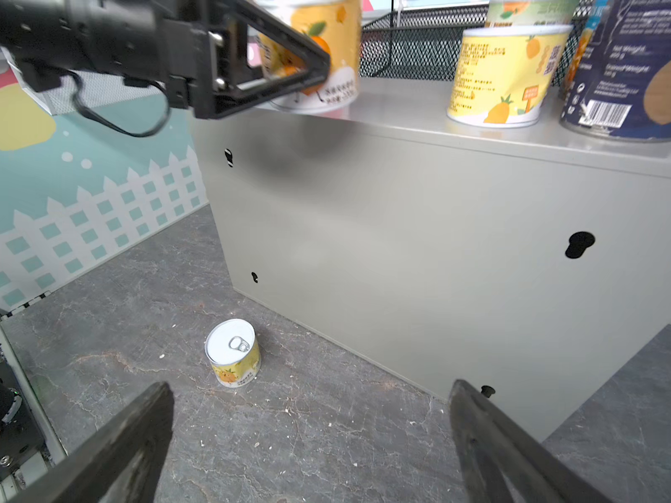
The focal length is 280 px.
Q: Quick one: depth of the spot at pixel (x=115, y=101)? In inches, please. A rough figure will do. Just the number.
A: 20
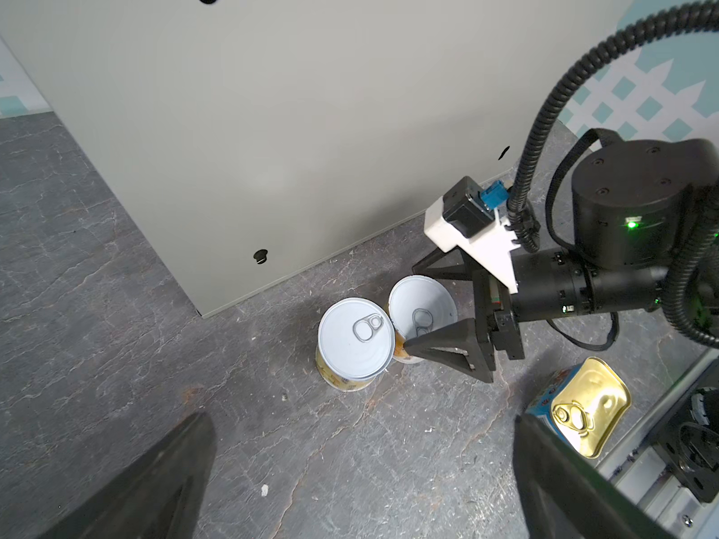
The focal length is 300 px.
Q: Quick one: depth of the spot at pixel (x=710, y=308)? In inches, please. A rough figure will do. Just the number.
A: 8
